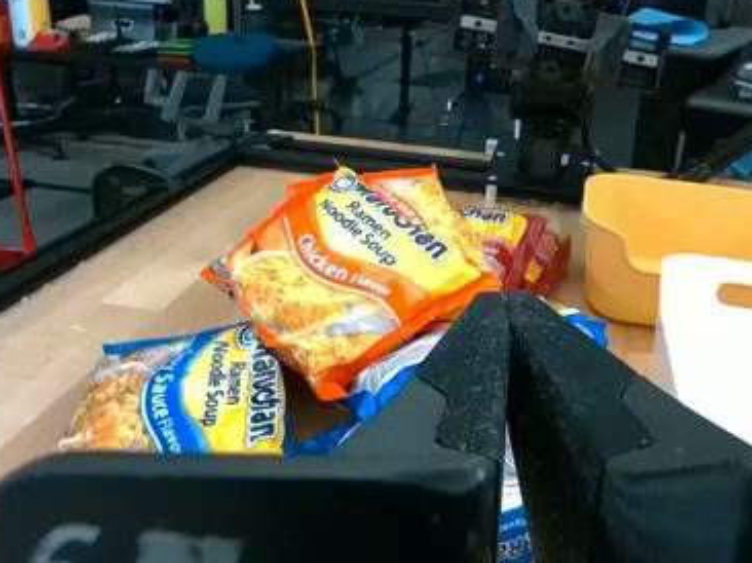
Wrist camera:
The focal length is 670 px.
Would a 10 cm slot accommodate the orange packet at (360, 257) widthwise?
no
